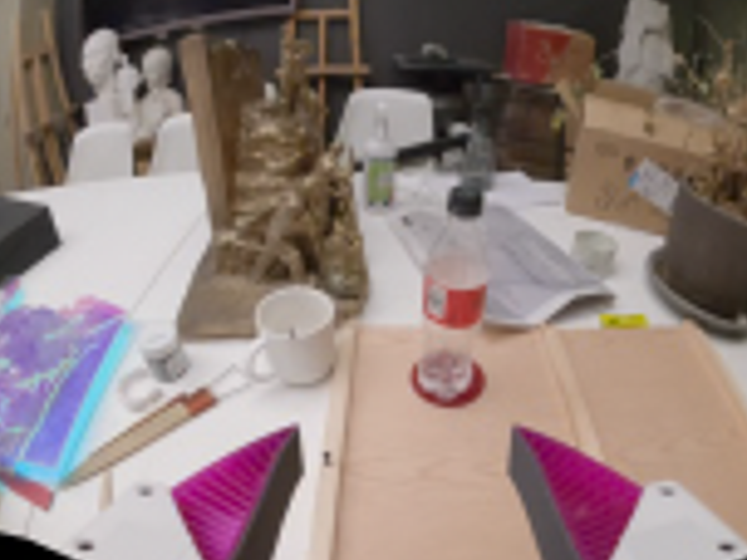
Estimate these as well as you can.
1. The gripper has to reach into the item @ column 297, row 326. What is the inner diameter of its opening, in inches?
Approximately 3.3 inches.
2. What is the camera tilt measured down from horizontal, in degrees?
Approximately 34 degrees.
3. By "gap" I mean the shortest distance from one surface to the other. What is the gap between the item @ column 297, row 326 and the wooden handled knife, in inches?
Approximately 1.7 inches.
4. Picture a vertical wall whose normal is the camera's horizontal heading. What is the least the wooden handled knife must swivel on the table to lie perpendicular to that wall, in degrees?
Approximately 47 degrees.
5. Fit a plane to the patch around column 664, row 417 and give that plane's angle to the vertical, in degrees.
Approximately 90 degrees.
